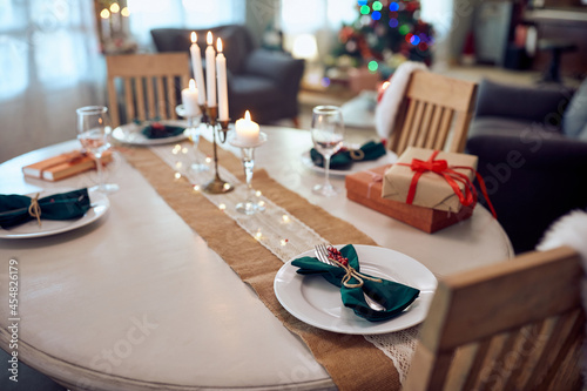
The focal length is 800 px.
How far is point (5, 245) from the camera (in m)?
1.58
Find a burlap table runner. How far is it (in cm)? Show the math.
Pixel: (263, 264)
Edges: (148, 149), (395, 389)
Span in pixels = √((395 - 148)² + (389 - 149)²) = 344 px
Real span ≈ 67.1 cm
Distance = focal length × real span / span in pixels = 800 × 67.1 / 344 = 156.0 cm
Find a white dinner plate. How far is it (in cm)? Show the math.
Pixel: (329, 300)
Edges: (277, 298), (436, 287)
Span in pixels = √((436 - 277)² + (298 - 287)²) = 159 px
Real span ≈ 27.9 cm
Distance = focal length × real span / span in pixels = 800 × 27.9 / 159 = 140.4 cm
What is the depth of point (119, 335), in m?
1.32
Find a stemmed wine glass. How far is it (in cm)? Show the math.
Pixel: (326, 141)
Edges: (326, 196), (328, 106)
Span in pixels = √((328 - 326)² + (196 - 106)²) = 90 px
Real span ≈ 19.7 cm
Distance = focal length × real span / span in pixels = 800 × 19.7 / 90 = 175.1 cm
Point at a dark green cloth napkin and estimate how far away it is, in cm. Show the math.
Pixel: (355, 295)
Edges: (297, 258), (406, 307)
Span in pixels = √((406 - 297)² + (307 - 258)²) = 120 px
Real span ≈ 20.2 cm
Distance = focal length × real span / span in pixels = 800 × 20.2 / 120 = 134.7 cm
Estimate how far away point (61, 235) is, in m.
1.62
